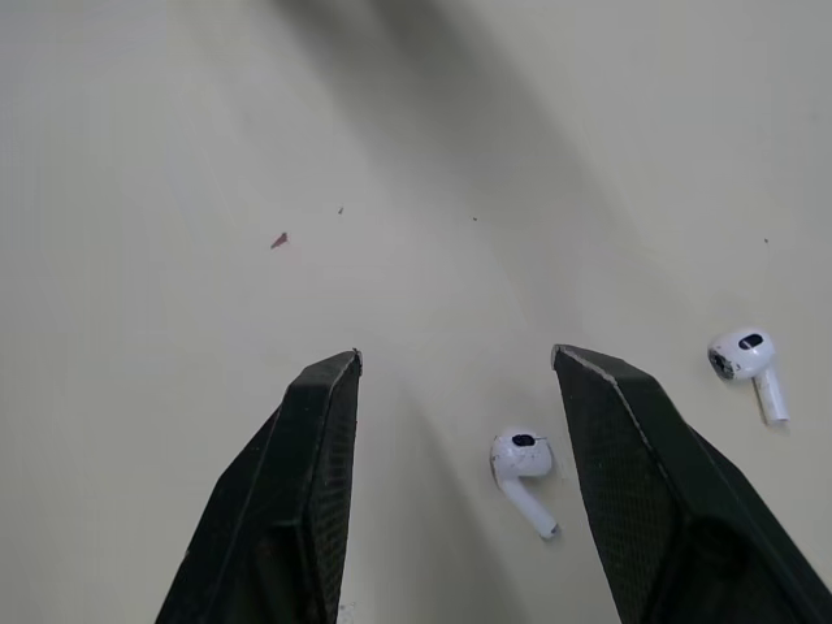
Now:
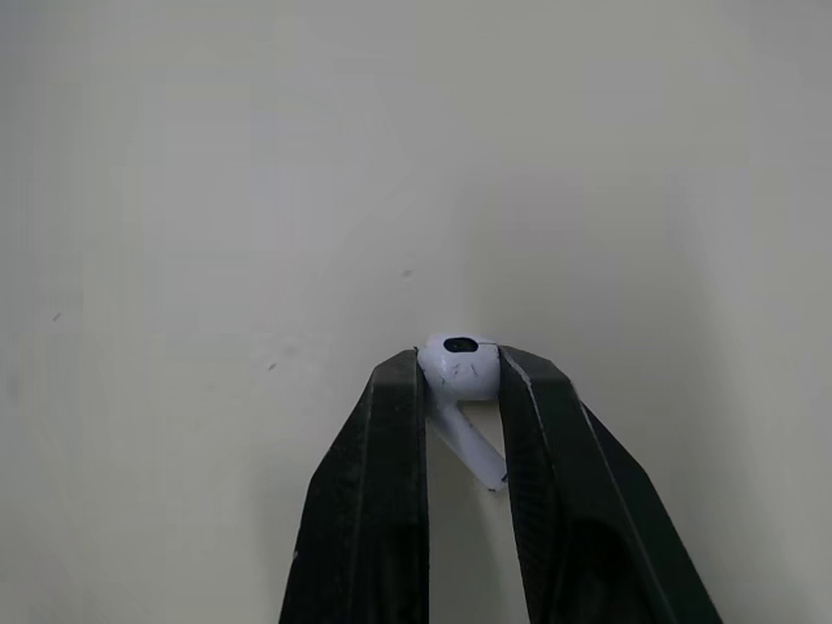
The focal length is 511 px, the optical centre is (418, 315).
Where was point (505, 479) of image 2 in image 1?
on the gripper
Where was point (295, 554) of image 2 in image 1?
on the gripper
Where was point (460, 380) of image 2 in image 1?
moved
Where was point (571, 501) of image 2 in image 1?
on the gripper
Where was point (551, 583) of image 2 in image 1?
on the gripper
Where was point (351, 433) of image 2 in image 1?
on the gripper
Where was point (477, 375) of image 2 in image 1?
moved
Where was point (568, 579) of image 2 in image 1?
on the gripper
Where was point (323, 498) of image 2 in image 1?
on the gripper
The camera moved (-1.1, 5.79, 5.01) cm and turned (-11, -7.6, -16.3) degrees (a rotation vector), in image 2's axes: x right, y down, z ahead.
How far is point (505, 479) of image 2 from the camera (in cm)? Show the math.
Match in image 1: it moves with the camera, so can't triangulate
Estimated depth ≈ 9.3 cm
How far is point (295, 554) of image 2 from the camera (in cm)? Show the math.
Match in image 1: it moves with the camera, so can't triangulate
Estimated depth ≈ 5.9 cm
